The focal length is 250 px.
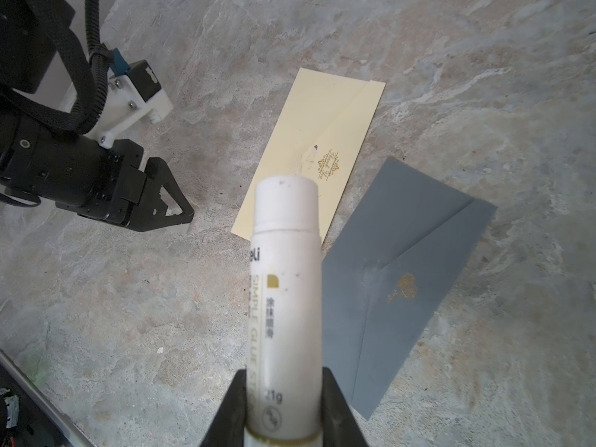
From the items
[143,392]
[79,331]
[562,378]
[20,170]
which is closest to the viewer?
[20,170]

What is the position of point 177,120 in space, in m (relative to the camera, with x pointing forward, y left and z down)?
(0.371, 0.183, -0.142)

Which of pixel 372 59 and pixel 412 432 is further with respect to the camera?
pixel 372 59

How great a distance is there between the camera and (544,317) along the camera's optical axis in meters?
0.23

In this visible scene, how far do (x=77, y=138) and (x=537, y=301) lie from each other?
400mm

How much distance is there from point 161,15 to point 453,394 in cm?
64.8

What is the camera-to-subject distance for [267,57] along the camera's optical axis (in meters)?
0.37

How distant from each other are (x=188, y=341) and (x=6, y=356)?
0.31 metres

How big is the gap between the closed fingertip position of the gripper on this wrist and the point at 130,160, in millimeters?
202

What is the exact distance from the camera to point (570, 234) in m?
0.24

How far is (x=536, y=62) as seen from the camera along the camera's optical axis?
11.37 inches

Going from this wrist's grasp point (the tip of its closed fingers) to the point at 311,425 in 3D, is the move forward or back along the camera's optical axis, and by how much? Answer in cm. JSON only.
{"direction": "back", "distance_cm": 2.2}

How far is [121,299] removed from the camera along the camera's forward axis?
31.0 cm

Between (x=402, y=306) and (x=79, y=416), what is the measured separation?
15.99 inches

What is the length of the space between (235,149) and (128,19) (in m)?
0.37

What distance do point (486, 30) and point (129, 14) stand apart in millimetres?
567

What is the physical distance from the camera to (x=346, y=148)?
30.1cm

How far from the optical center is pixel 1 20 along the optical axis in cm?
13.1

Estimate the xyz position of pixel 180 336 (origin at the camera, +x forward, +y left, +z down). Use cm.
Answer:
(28.1, 14.2, 12.7)

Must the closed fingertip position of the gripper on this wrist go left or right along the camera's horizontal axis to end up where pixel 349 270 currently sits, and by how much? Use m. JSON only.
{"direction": "right", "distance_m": 0.061}

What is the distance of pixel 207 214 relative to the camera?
1.042 ft

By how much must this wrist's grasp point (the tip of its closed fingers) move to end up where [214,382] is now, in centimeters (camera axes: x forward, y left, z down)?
(16.9, 8.3, 10.8)

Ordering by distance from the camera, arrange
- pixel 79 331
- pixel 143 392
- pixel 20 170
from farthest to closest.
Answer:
1. pixel 79 331
2. pixel 143 392
3. pixel 20 170

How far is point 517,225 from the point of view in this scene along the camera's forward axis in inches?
9.84

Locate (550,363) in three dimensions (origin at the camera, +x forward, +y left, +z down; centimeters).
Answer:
(21.7, -20.5, 10.7)

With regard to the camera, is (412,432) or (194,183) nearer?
(412,432)

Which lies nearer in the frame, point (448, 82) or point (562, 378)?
point (562, 378)
